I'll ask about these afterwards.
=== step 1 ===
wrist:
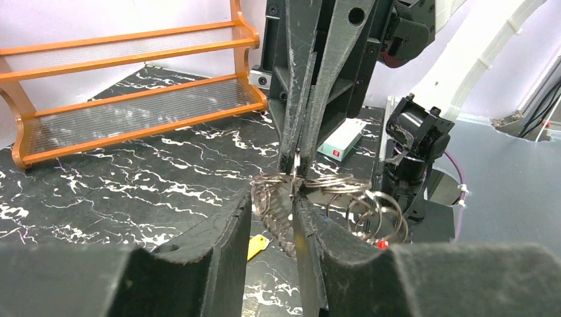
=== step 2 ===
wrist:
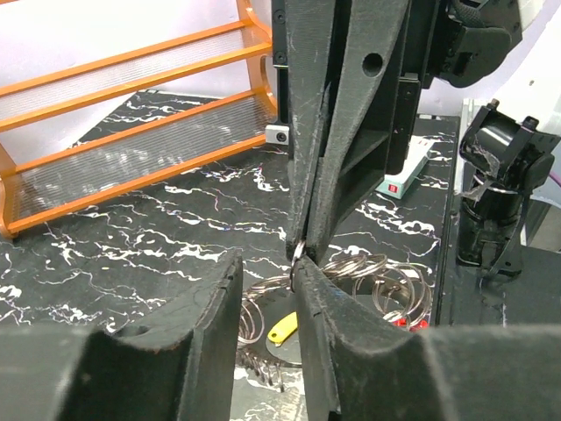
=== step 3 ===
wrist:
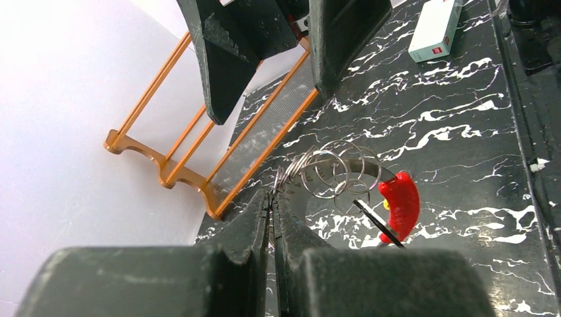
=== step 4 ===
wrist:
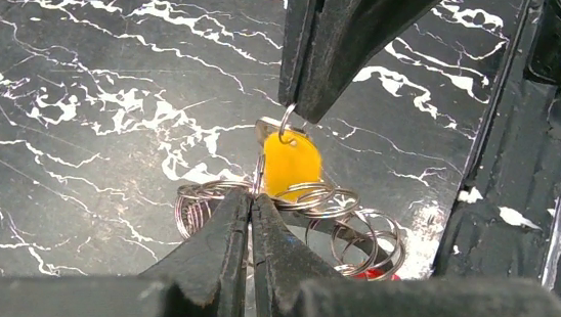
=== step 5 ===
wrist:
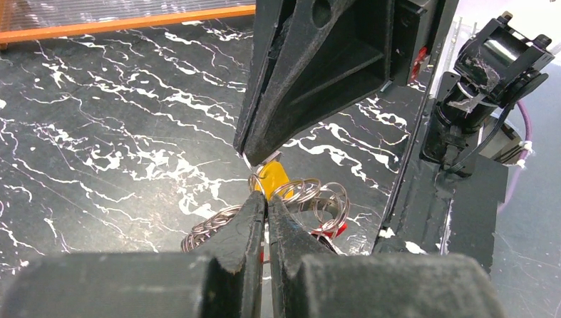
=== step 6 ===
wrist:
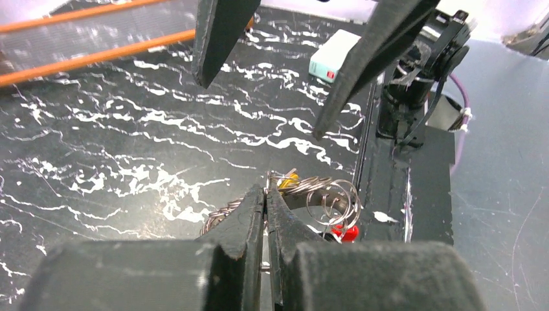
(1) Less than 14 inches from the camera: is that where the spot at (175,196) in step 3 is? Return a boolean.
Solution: False
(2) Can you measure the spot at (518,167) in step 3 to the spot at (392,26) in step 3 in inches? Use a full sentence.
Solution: The distance from the spot at (518,167) in step 3 to the spot at (392,26) in step 3 is 16.2 inches.
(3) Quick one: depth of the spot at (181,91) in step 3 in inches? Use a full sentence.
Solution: The image puts the spot at (181,91) in step 3 at a depth of 33.6 inches.
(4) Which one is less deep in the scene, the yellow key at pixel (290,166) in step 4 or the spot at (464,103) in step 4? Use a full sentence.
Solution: Of the spot at (464,103) in step 4 and the yellow key at pixel (290,166) in step 4, the one nearer the lens is the yellow key at pixel (290,166) in step 4.
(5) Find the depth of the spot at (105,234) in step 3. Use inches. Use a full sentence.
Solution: The range from the camera to the spot at (105,234) in step 3 is 25.5 inches.
